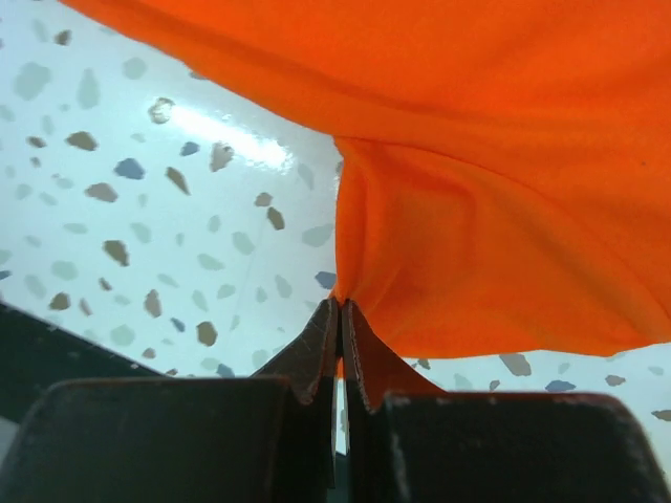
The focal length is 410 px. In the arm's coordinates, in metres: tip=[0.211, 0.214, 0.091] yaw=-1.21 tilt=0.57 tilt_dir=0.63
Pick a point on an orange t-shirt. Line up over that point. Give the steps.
Orange t-shirt: at (499, 128)
Where the gripper would land: (361, 256)
Offset right in the image ~ 0.061 m
Offset up in the image ~ 0.060 m
Image right, in the arm's axes = (cos(yaw), sin(yaw)) = (cos(-1.21), sin(-1.21)) = (0.353, -0.936)
Image up, in the arm's axes = (-sin(yaw), cos(yaw)) = (0.936, 0.353)
Move = offset right * image right + offset up * image up = 0.061 * (0.353, -0.936) + 0.060 * (0.936, 0.353) = (0.078, -0.036) m
Target = tip + move = (0.211, 0.214) + (0.078, -0.036) = (0.289, 0.178) m
Distance to move = sqrt(0.078**2 + (-0.036)**2) = 0.086 m
Lined up before moving (within 0.02 m)? 0.086 >= 0.02, so no
